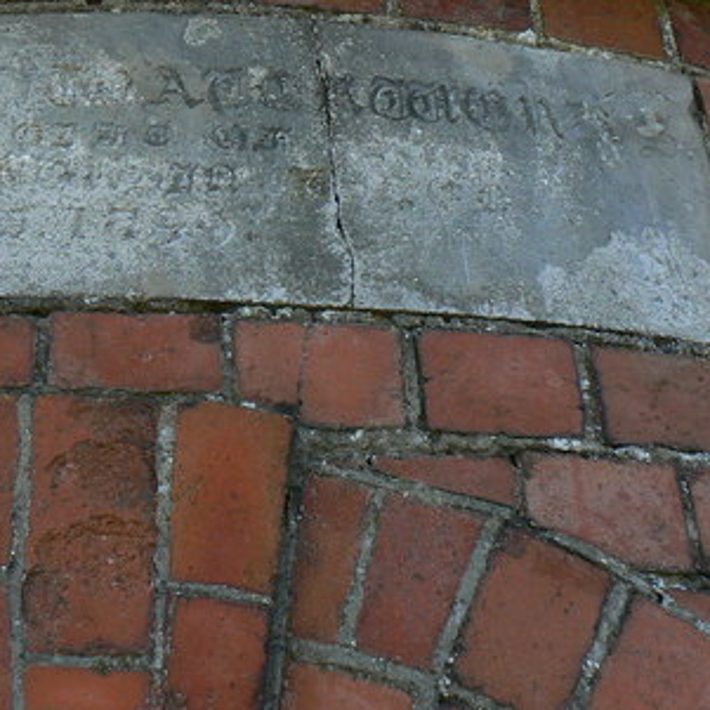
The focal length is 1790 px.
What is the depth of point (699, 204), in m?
1.325
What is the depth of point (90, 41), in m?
1.341
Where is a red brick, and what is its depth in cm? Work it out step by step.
Pixel: (90, 527)
Opposite edges: (86, 652), (95, 402)
Span in the image = √((95 − 86)² + (652 − 402)²) = 250 px
Physical span ≈ 16.1 cm
Distance from the camera = focal length × physical span / span in the image = 1790 × 16.1 / 250 = 115.3 cm
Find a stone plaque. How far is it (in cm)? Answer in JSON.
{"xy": [109, 173], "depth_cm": 128.1}
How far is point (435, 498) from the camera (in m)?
1.192
